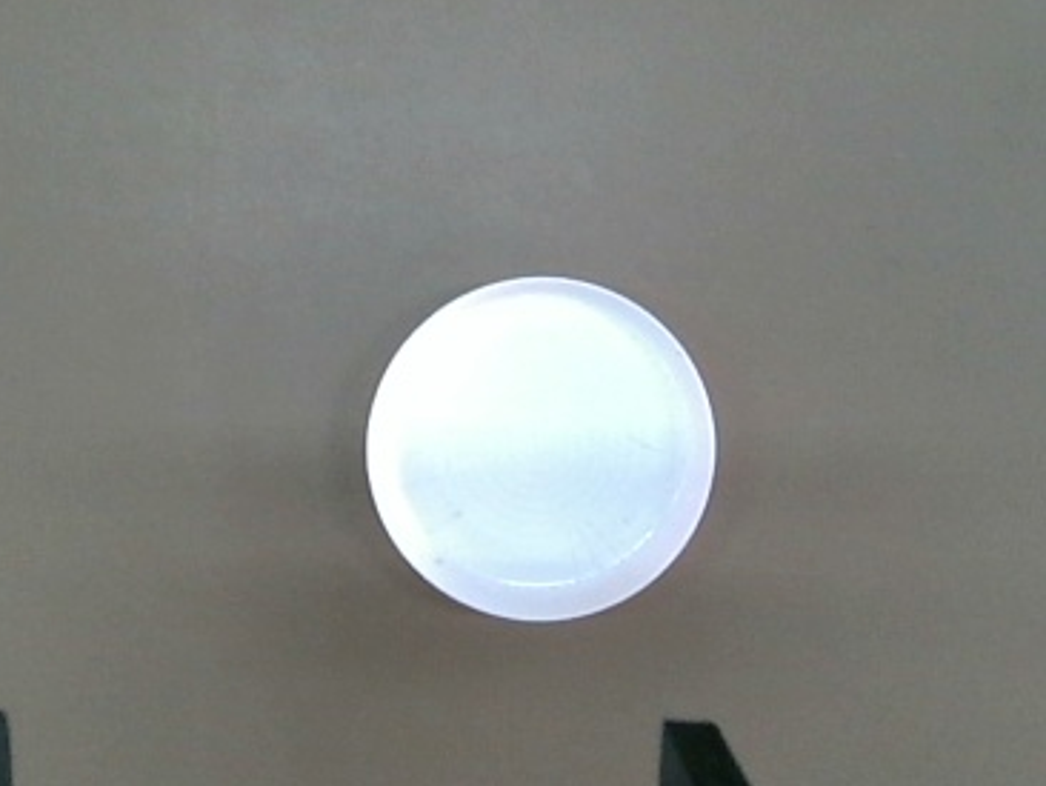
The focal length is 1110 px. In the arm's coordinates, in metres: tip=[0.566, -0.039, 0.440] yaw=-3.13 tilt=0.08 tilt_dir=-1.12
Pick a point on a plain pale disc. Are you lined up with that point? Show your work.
Plain pale disc: pixel (541, 453)
Going straight down, the gripper lands at: (418, 417)
Error right in the picture ~ 0.067 m
Error up in the picture ~ -0.021 m
Picture right, in the arm's axes = (cos(yaw), sin(yaw)) = (cos(-3.13), sin(-3.13)) = (-1.000, -0.012)
Picture up, in the arm's axes = (-sin(yaw), cos(yaw)) = (0.012, -1.000)
Move = error right * picture right + error up * picture up = 0.067 * (-1.000, -0.012) + (-0.021) * (0.012, -1.000) = (-0.067, 0.020) m
Target = tip + move = (0.566, -0.039) + (-0.067, 0.020) = (0.499, -0.019) m
Distance to move = sqrt((-0.067)**2 + 0.020**2) = 0.070 m
Lined up (within 0.02 m)? 0.070 >= 0.02, so no
